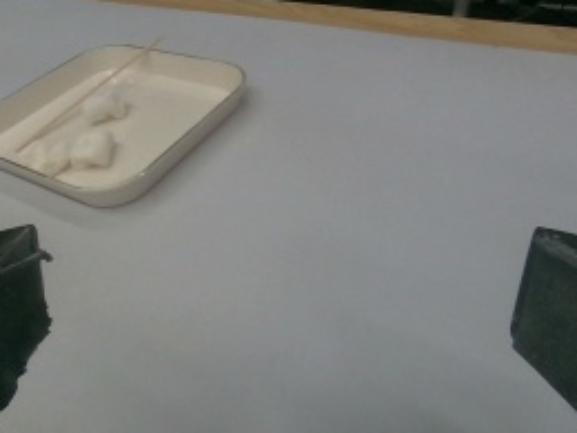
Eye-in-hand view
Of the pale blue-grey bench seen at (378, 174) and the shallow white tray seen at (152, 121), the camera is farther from the shallow white tray.
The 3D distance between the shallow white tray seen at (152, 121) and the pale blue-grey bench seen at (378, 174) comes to 15.1 centimetres.
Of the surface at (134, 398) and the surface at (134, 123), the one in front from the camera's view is the surface at (134, 398).
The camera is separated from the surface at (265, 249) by 22.8 centimetres.
